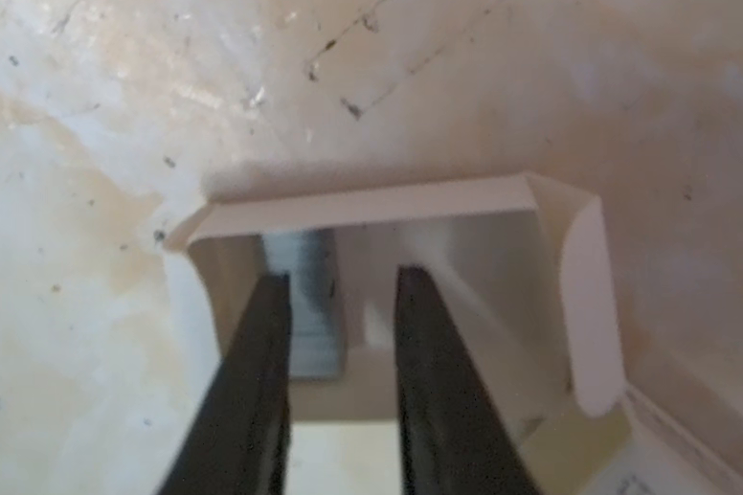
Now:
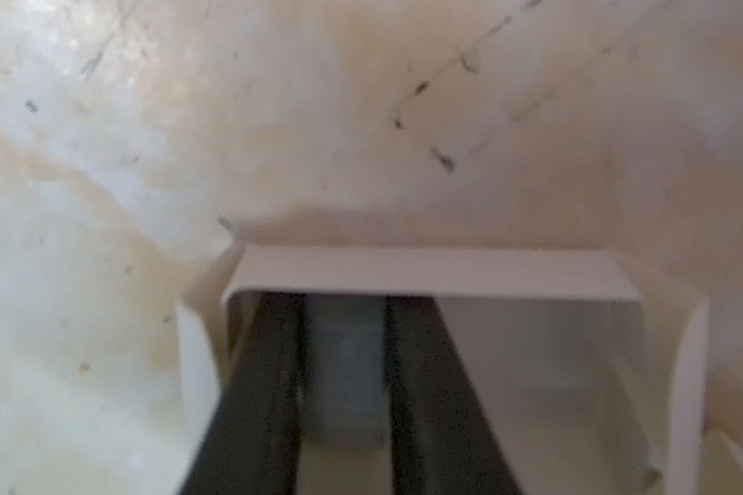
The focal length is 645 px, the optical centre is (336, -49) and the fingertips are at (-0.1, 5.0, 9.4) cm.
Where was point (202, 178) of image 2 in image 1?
[151, 123]
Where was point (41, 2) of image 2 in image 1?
out of view
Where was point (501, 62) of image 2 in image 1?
[397, 22]
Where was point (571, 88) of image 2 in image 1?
[458, 45]
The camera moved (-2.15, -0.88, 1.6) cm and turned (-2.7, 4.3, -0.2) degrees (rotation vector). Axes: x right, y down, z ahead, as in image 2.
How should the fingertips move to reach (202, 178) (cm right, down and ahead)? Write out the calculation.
Match in image 1: (151, 123)
Lens distortion: small
With the camera's turn undone = (151, 123) rotated by (2.7, -4.3, 0.2) degrees = (99, 94)
Shift in x = 99 - 202 = -103 px
Pixels from centre = 99 - 336 = -237 px
Depth = (focal length × move right - pixels from centre × move ahead) / shift = (645 × (-2.15) - (-237) × 1.6) / (-103) = (-1386.75 - (-379.2)) / (-103) = -1007.55 / (-103) = 9.8 cm
Right of the camera ≈ -2.0 cm
Down from the camera ≈ 3.2 cm
From the fingertips = (right, down, depth) - fingertips = (-2.0, 3.2, 9.8) - (-0.1, 5.0, 9.4) = (-1.9, -1.8, 0.4) cm
Would the fingertips close on that exact spot? maybe
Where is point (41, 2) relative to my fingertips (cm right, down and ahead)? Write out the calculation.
Match in image 1: out of view, so can't triangulate
Depth by eye ≈ 9.3 cm
Right of the camera = (x - centre x) × depth / focal length = (41 - 336) × 9.3 / 645 = -4.3 cm
Down from the camera = (y - centre y) × depth / focal length = (2 - (-49)) × 9.3 / 645 = 0.7 cm
From the fingertips = (right, down, depth) - fingertips = (-4.3, 0.7, 9.3) - (-0.1, 5.0, 9.4) = (-4.2, -4.3, -0.1) cm
Would the fingertips close on that exact spot? no
